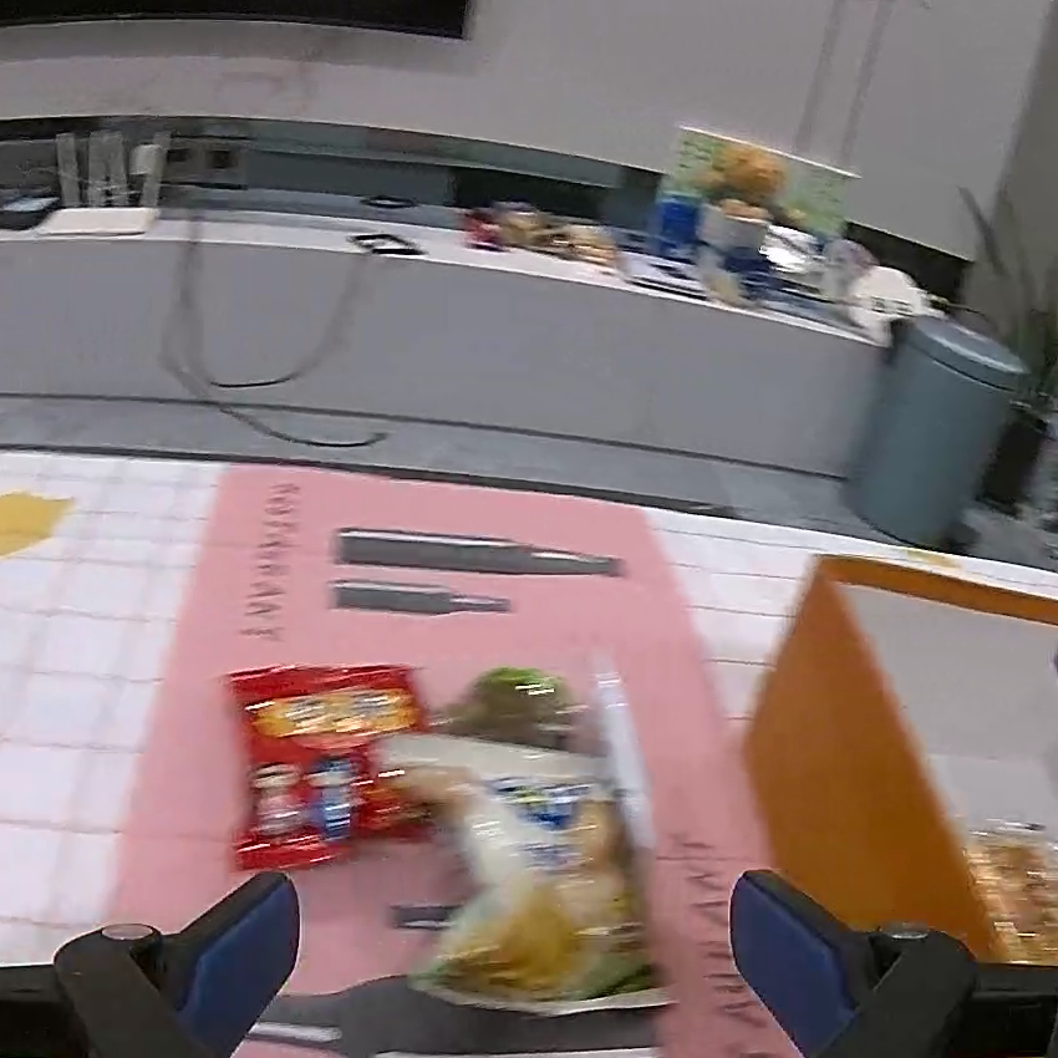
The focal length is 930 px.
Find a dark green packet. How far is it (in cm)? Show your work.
Location: (517, 702)
Endpoints: (459, 698), (576, 713)
Size in the image = √((576 − 459)² + (713 − 698)²) = 118 px
True size ≈ 5.0 cm
Distance from the camera = focal length × true size / size in the image = 930 × 5.0 / 118 = 39.4 cm
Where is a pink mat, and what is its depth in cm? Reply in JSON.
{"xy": [182, 781], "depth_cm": 37.9}
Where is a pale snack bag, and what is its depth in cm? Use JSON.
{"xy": [548, 876], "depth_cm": 31.8}
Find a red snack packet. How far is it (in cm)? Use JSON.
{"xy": [320, 764], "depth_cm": 36.8}
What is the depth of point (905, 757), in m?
0.302
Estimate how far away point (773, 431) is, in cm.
167.7
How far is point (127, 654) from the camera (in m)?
0.433
